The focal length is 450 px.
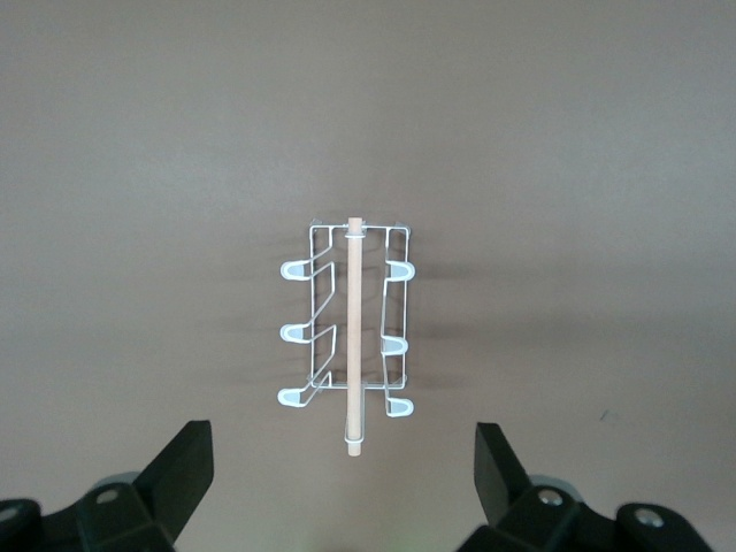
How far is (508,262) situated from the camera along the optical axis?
2.023 ft

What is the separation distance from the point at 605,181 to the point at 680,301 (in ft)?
0.671

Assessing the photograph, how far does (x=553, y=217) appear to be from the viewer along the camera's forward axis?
60.7 cm

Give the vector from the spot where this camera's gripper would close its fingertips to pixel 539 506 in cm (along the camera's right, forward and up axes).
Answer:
(4.9, -6.3, 1.0)

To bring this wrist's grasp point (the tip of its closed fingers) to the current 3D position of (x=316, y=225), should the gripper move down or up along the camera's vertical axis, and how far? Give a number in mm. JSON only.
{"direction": "up", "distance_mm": 137}

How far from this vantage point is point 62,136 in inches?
23.39

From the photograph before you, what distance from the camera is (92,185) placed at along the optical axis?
60.4 cm

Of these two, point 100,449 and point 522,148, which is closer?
point 522,148

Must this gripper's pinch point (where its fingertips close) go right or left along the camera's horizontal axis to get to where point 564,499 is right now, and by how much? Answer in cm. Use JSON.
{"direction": "right", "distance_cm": 5.5}

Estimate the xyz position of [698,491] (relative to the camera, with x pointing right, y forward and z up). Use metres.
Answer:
(0.493, 0.666, -0.317)

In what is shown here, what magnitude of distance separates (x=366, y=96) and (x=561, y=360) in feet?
1.499

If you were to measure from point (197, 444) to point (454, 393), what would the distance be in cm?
55.0

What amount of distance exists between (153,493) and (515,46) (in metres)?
0.632

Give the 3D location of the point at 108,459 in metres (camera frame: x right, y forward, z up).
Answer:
(-0.396, 0.665, -0.269)

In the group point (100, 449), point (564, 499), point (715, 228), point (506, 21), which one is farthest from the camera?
point (100, 449)

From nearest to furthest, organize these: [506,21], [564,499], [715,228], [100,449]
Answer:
[564,499] → [506,21] → [715,228] → [100,449]

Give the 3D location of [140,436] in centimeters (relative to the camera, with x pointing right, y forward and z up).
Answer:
(-34.4, 65.9, -23.2)

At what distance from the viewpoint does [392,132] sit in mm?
591

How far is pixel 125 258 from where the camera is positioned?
619 millimetres

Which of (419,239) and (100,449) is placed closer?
(419,239)

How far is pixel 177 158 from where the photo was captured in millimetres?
598

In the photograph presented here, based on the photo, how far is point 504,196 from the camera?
603mm

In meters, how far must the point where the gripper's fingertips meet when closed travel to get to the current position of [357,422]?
0.314

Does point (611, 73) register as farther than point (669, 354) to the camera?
No

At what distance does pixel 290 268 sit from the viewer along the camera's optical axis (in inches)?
18.25

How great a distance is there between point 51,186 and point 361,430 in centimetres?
53.2

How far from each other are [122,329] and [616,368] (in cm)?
71.3
